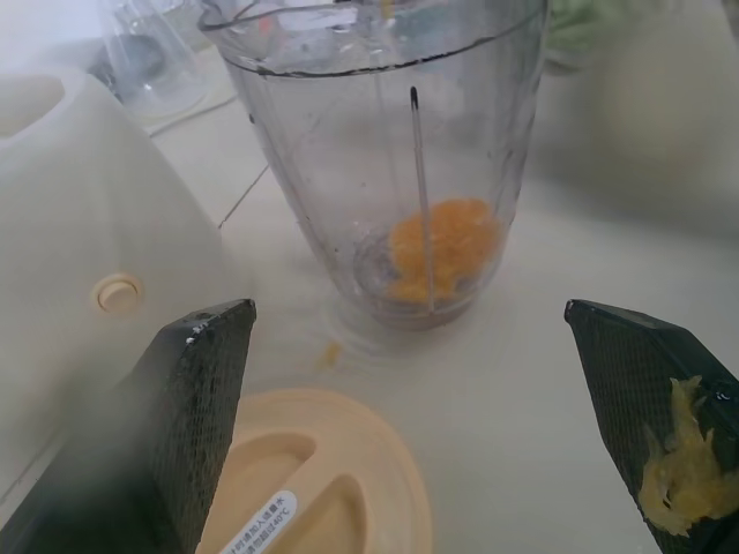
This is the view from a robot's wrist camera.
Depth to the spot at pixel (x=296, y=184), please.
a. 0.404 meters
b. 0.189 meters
b
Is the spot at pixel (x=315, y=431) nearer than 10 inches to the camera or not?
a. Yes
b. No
a
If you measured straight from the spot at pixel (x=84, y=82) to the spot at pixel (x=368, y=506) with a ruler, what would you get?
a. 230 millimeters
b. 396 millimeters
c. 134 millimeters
a
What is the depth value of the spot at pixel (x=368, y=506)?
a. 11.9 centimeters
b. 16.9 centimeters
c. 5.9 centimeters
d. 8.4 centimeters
b
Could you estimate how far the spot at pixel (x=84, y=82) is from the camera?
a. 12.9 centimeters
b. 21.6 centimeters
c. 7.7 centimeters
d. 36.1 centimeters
b
